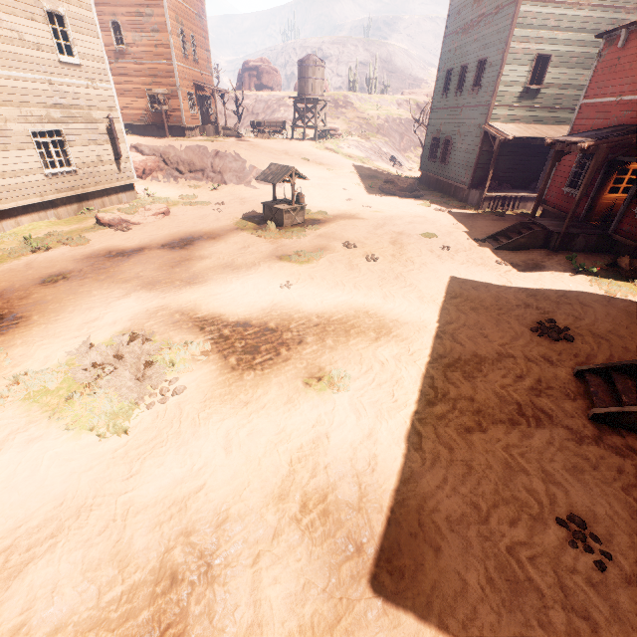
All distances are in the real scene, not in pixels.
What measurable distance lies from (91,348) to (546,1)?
22729 mm

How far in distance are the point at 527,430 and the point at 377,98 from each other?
179 feet

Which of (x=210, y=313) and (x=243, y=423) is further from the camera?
(x=210, y=313)

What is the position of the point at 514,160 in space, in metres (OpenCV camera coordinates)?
(11.13, -8.98, 18.12)

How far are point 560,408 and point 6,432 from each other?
857 centimetres

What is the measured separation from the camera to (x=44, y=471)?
412 cm

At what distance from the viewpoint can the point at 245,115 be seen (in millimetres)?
45969

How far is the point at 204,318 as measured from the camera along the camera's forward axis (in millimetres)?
7242

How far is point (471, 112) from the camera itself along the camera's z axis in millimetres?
18312

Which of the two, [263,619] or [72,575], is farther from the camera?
[72,575]

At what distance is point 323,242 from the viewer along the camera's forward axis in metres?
12.0

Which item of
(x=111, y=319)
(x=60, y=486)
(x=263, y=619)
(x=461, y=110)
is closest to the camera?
(x=263, y=619)

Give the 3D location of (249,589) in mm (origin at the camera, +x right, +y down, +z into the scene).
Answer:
(-684, 2683, 3150)

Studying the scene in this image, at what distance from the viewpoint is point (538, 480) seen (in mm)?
4168

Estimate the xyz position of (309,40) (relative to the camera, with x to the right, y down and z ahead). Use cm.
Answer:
(-211, -6201, 7100)

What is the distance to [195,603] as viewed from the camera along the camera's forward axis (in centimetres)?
304

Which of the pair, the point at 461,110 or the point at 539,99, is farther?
the point at 461,110

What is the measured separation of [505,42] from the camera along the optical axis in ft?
50.6

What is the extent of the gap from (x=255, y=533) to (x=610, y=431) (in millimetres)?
5440

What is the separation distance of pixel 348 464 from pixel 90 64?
1894cm

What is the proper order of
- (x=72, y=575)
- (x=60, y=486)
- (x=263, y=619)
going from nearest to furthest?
(x=263, y=619) < (x=72, y=575) < (x=60, y=486)

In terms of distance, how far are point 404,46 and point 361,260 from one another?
92465mm

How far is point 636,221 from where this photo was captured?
10250mm
